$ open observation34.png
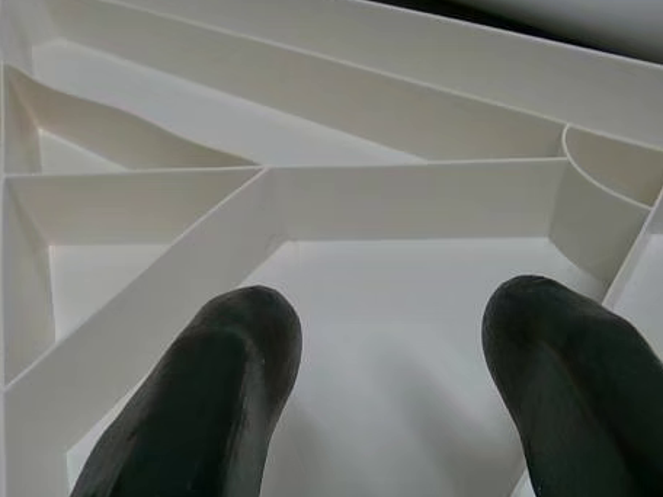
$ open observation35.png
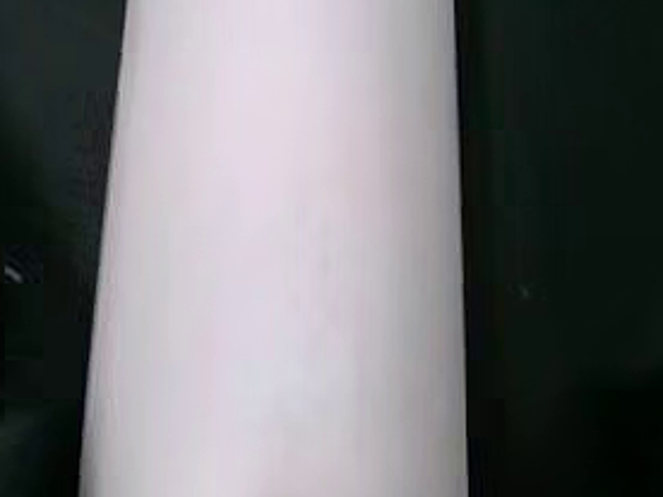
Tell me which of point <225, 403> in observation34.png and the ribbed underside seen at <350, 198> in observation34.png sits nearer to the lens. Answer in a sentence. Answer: Point <225, 403> in observation34.png sits closer.
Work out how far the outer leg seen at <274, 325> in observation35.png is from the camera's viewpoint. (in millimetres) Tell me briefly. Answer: 78 millimeters.
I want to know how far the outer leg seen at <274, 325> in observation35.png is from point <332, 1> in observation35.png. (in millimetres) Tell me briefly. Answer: Approximately 29 millimeters.
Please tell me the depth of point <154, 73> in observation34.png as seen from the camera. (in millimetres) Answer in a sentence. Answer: It's about 315 millimeters away.
